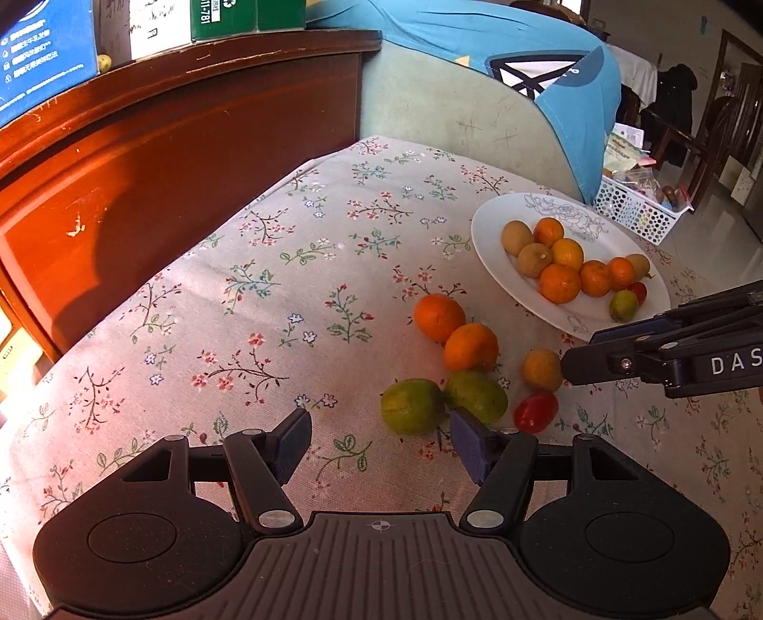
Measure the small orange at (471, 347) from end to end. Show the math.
Real size ≈ 2.6 cm
Opposite edges: (471, 323), (471, 369)
Size in pixels = 369 − 323 = 46 px
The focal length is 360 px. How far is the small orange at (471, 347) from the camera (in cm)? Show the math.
Distance = focal length × real size ÷ size in pixels = 360 × 2.6 ÷ 46 = 20.3 cm
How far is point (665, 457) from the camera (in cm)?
17.2
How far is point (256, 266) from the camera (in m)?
0.264
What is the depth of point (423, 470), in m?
0.170
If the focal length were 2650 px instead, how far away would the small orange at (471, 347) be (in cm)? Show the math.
Distance = focal length × real size ÷ size in pixels = 2650 × 2.6 ÷ 46 = 149.8 cm
